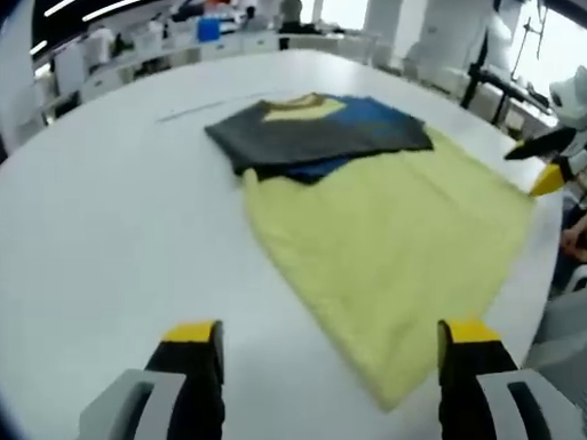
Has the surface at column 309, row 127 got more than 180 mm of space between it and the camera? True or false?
true
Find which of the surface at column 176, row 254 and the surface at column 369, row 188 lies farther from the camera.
surface at column 369, row 188
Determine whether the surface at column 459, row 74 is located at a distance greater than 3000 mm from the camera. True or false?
false
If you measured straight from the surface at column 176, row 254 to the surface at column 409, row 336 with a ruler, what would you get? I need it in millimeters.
182
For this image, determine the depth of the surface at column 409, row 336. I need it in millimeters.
134
